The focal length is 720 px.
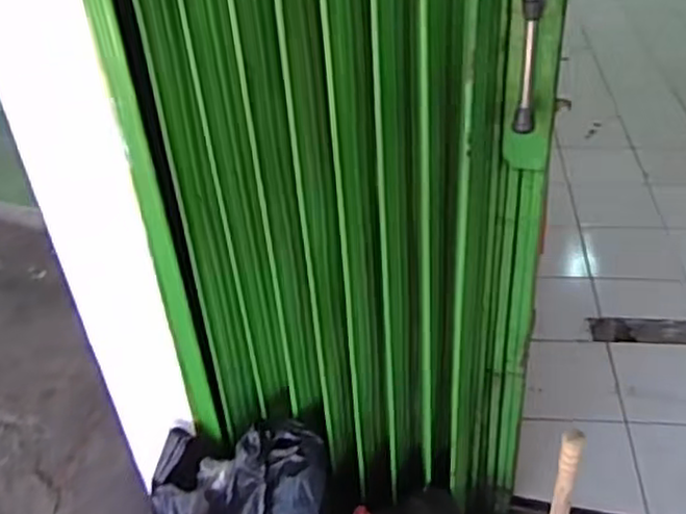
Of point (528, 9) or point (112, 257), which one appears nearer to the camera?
point (528, 9)

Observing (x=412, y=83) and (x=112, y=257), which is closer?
(x=412, y=83)

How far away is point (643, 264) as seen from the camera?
2.268 metres

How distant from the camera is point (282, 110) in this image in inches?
42.72

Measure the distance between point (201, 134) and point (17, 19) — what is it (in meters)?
0.306

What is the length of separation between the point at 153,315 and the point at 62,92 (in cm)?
49.8

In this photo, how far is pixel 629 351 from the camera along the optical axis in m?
1.908

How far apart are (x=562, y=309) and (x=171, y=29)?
149.7cm

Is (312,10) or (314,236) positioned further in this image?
(314,236)

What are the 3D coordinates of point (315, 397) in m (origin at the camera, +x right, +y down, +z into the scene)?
(-0.052, 0.276, 1.411)

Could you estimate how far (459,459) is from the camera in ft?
4.672

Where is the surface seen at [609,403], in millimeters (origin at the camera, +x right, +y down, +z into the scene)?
(682, 374, 1792)

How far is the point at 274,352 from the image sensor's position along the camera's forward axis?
138.5 cm

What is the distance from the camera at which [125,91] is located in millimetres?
1063

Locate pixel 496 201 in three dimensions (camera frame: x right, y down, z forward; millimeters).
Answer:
(245, -89, 1137)

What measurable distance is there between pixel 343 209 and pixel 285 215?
0.341 feet

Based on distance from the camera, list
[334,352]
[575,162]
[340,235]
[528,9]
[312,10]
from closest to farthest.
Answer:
[528,9] < [312,10] < [340,235] < [334,352] < [575,162]

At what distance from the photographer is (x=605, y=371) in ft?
6.164

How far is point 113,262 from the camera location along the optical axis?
140.5cm

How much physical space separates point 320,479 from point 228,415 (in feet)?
0.760

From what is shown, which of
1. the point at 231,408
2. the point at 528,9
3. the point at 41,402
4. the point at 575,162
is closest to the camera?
the point at 528,9

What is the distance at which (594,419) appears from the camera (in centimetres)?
174.8

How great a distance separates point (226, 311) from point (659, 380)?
116.7cm
